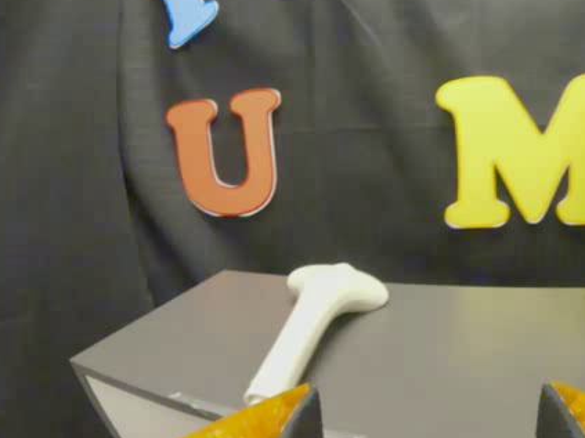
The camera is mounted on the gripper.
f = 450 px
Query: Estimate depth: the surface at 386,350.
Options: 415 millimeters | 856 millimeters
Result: 415 millimeters
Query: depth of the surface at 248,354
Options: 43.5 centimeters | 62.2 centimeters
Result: 43.5 centimeters
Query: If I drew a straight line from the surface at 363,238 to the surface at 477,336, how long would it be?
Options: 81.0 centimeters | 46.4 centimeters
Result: 46.4 centimeters
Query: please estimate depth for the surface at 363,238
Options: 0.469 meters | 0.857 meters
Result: 0.857 meters
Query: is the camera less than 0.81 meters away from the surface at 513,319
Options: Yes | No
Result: Yes
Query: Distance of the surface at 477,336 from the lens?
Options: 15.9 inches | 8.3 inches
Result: 15.9 inches
